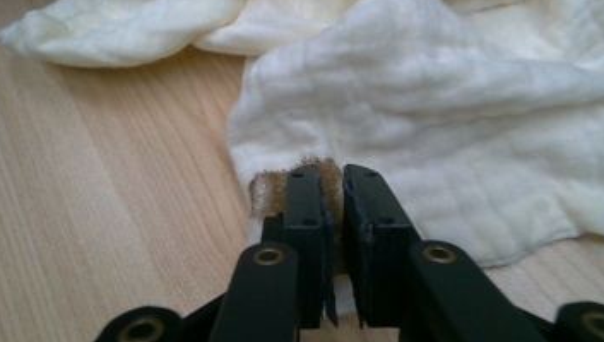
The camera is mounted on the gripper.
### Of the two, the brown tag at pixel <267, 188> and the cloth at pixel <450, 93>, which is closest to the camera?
brown tag

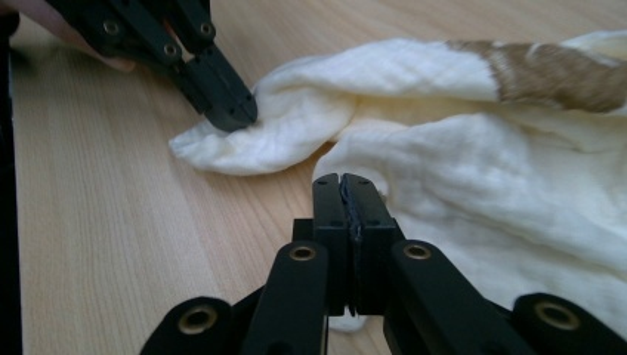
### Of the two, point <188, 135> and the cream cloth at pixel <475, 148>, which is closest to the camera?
cream cloth at pixel <475, 148>

